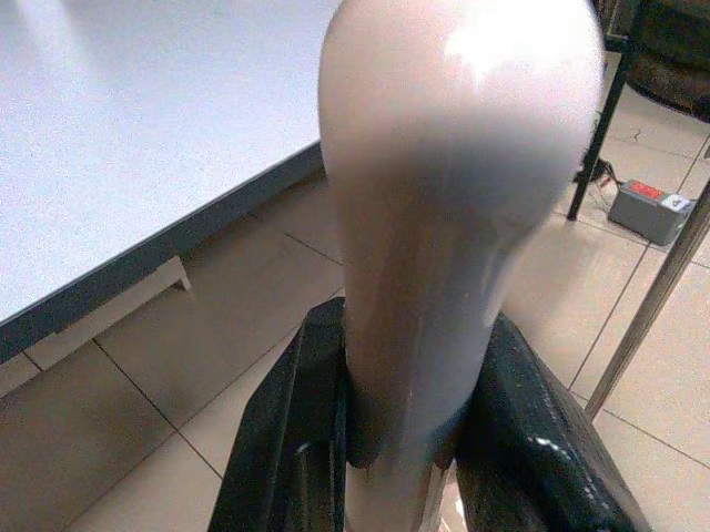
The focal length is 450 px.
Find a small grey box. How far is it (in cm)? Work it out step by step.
Position in the image: (655, 213)
Edge pixels: (637, 232), (660, 191)
Size in pixels = sqrt((660 - 637)**2 + (232 - 191)**2) = 47 px
Physical size ~ 11.1 cm
Depth = focal length * physical size / size in pixels = 450 * 11.1 / 47 = 106.3 cm
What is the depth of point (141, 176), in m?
0.205
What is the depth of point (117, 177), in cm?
20.5
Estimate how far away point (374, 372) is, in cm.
6.2
